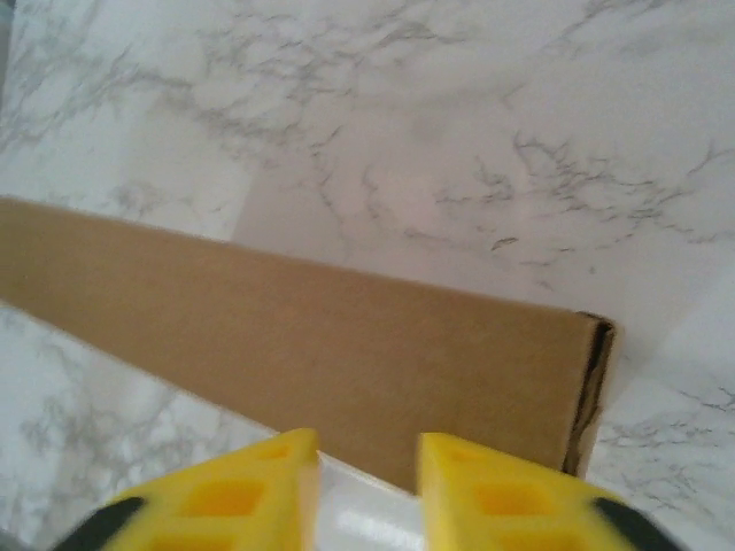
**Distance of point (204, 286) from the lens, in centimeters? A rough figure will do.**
Somewhere near 14 centimeters.

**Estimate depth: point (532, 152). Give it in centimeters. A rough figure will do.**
26 centimeters.

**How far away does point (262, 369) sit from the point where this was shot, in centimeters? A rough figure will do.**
It's 13 centimeters away.

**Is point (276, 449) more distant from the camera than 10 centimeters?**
no

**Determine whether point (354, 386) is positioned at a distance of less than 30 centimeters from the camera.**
yes

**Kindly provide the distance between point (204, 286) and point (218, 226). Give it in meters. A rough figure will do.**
0.25 meters or so.

